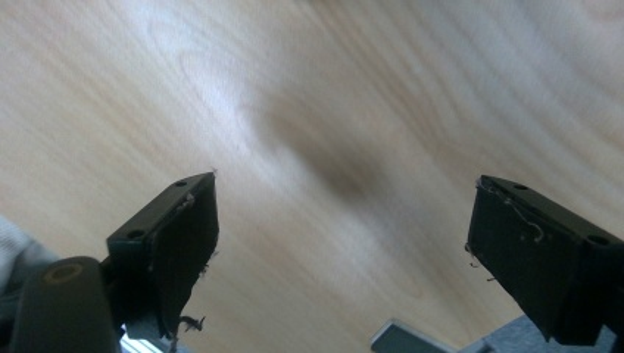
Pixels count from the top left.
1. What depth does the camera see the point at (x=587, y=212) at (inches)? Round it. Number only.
5
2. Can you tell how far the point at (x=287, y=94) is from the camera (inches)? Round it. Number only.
5
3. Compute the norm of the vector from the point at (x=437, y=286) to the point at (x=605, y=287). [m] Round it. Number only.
0.10
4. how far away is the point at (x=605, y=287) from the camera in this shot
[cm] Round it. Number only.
6
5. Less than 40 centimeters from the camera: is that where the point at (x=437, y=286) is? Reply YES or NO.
YES
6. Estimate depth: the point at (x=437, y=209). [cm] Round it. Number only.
14
